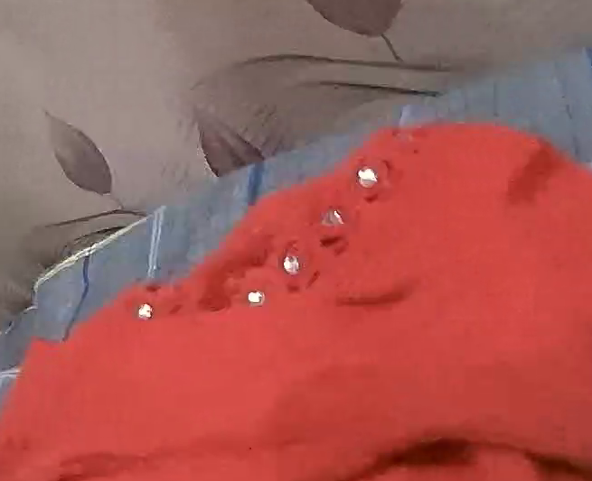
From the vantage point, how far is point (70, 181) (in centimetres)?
47.0

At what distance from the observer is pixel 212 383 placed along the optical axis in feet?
0.625

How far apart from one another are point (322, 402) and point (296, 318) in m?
0.047

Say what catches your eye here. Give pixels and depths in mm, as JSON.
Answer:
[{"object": "small red garment", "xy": [304, 387], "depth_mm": 154}]

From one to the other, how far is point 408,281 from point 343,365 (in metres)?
0.034

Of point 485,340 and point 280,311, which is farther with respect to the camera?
point 280,311

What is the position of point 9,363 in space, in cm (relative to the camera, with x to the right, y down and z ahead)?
(-30.2, 10.2, 51.4)

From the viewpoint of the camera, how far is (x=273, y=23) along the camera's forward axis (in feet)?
0.959

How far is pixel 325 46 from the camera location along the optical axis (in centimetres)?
29.4

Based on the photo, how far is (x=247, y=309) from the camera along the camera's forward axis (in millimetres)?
215

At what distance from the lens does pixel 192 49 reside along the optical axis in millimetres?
326

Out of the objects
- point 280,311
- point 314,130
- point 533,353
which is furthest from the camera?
point 314,130

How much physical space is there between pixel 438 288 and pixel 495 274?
1.8 centimetres

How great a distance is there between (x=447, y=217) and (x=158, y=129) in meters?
0.272

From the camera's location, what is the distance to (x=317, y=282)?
21.5cm

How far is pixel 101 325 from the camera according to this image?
11.47 inches

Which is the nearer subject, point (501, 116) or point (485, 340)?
point (485, 340)

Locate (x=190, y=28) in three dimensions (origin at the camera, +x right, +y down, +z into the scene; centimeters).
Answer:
(-6.8, -12.8, 31.4)
